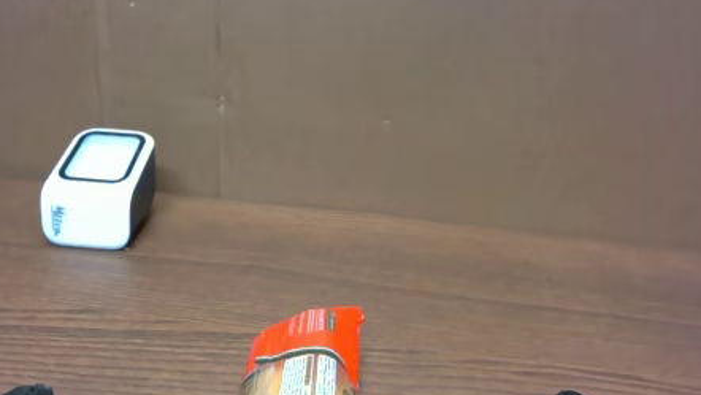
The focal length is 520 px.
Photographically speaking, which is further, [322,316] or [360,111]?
[360,111]

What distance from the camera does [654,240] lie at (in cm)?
63.3

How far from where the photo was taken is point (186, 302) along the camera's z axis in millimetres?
423

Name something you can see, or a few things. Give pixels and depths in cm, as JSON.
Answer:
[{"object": "scanner", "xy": [95, 189], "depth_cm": 47.1}]

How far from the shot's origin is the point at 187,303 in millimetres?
423

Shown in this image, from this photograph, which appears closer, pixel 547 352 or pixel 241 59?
pixel 547 352

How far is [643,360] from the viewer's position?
422 mm

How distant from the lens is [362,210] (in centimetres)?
63.4

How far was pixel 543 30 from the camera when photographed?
55.2 centimetres

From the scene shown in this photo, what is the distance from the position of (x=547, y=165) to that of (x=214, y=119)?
384 millimetres

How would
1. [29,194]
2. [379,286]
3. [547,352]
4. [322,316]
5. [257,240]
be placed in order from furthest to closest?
[29,194] → [257,240] → [379,286] → [547,352] → [322,316]

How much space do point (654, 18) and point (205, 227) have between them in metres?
0.502

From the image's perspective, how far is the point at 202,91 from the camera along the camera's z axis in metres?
0.588

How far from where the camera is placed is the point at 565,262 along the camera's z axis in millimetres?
568

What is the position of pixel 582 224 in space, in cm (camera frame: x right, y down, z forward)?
(27.0, 3.3, 62.9)

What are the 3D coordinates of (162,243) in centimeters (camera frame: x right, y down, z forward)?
(-19.4, 4.7, 51.2)

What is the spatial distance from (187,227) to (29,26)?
301 mm

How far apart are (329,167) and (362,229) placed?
85mm
